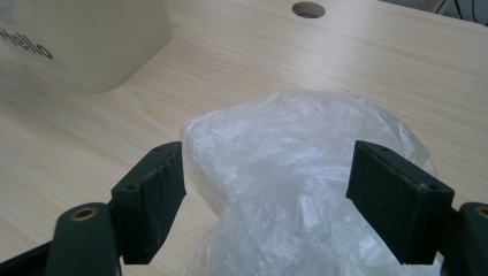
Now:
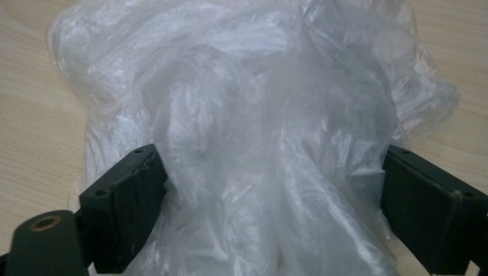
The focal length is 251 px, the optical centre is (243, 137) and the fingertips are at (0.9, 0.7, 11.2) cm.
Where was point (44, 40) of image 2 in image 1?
[178, 138]
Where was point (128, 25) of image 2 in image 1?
[243, 143]
